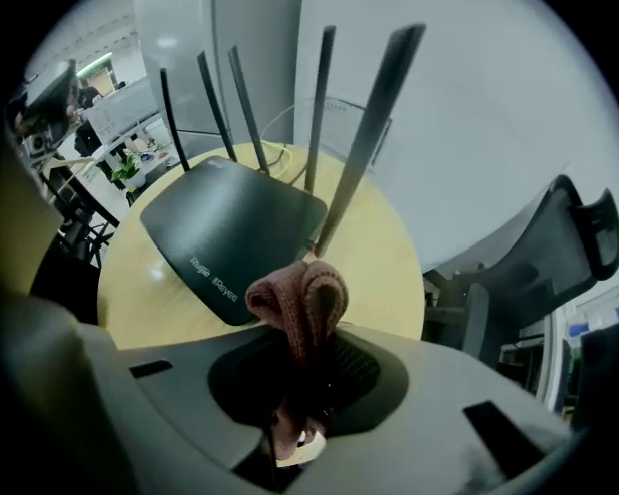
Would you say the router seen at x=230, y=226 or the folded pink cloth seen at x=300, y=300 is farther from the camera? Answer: the router
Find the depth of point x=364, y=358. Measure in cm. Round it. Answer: approximately 6 centimeters
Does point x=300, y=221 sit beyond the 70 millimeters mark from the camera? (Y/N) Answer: Y
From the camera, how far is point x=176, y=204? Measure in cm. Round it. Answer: approximately 17 centimeters
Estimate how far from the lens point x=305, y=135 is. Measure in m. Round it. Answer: approximately 0.57 meters
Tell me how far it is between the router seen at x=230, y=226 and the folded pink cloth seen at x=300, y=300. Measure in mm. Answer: approximately 124 millimeters
